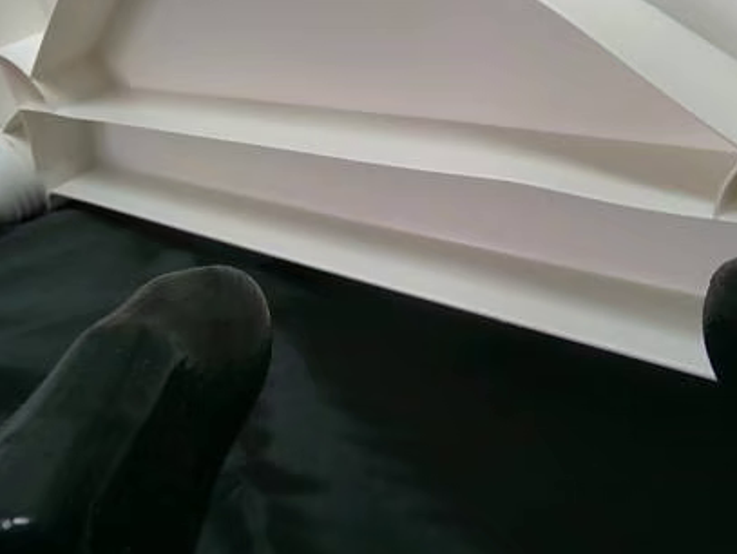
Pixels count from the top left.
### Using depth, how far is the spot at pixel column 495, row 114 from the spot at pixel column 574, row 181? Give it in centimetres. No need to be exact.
5 cm

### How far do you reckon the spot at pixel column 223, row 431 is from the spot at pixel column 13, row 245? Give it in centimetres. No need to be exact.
40 cm

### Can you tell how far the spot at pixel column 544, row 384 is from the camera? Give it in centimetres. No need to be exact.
24 cm

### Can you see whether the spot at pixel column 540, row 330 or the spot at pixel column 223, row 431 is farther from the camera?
the spot at pixel column 540, row 330

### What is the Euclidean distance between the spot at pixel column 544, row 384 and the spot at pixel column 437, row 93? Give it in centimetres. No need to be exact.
11 cm

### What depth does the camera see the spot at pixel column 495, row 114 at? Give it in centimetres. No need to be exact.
24 cm

